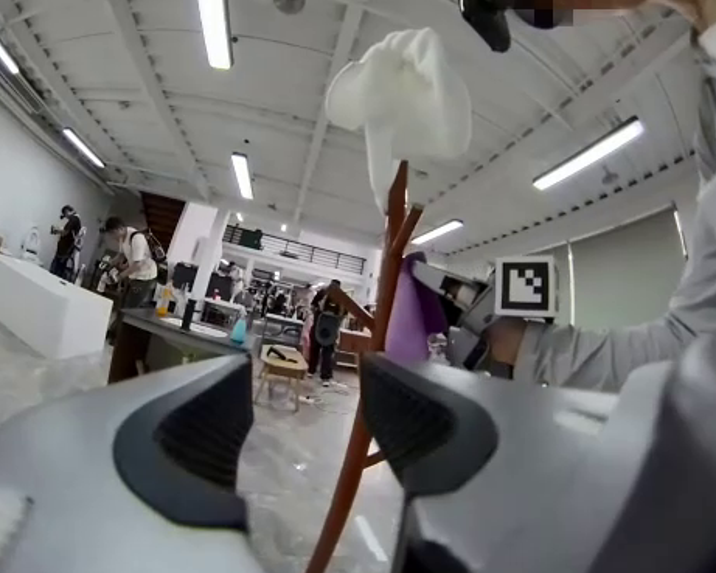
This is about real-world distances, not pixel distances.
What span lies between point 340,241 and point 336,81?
4.148 metres

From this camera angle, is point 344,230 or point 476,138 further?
point 344,230

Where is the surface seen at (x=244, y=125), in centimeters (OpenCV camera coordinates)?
(-121.6, -179.0, 200.0)

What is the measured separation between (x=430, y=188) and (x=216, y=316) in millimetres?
4009

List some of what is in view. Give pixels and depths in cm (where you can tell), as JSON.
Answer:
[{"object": "cloth", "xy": [406, 316], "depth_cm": 34.2}, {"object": "pole", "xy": [351, 471]}]

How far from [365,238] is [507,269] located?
4.333m

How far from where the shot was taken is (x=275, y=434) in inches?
65.92

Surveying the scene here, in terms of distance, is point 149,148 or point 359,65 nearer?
point 359,65

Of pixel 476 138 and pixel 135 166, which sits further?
pixel 135 166

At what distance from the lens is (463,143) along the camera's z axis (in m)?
0.300

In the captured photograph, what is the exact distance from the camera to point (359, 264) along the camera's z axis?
447.8cm

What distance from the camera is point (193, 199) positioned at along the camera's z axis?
343.1cm

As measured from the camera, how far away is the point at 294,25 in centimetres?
96.7

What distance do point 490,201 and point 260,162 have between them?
3.242 metres

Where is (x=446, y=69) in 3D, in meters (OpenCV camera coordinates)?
(0.152, -0.314, 0.260)

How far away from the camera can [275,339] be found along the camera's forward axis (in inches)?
152.07

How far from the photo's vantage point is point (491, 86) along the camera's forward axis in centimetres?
137.4

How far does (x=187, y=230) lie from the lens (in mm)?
3633
